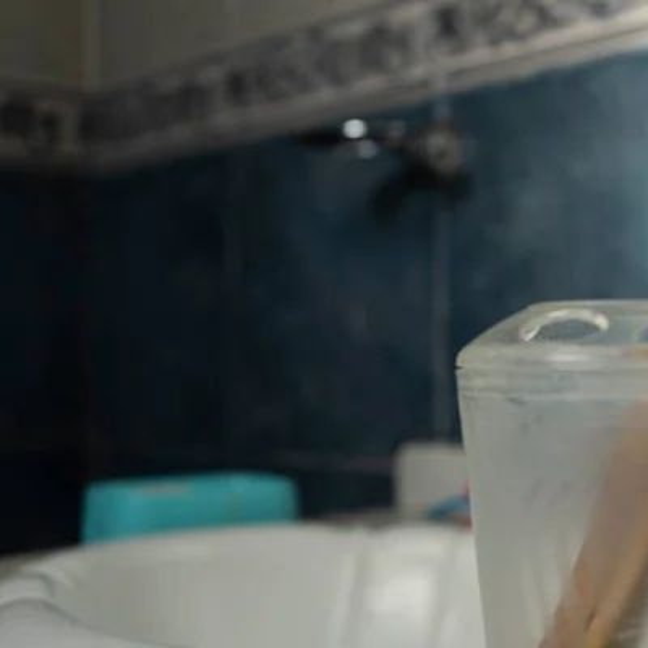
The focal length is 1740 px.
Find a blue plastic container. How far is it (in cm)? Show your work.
Pixel: (185, 504)
Edge pixels: (83, 512), (295, 494)
Span in pixels = √((295 - 83)² + (512 - 494)²) = 213 px
Actual span ≈ 11.9 cm
Distance = focal length × actual span / span in pixels = 1740 × 11.9 / 213 = 97.2 cm
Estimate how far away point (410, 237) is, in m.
1.047
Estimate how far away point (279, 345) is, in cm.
115.9
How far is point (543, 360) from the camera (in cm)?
53.7
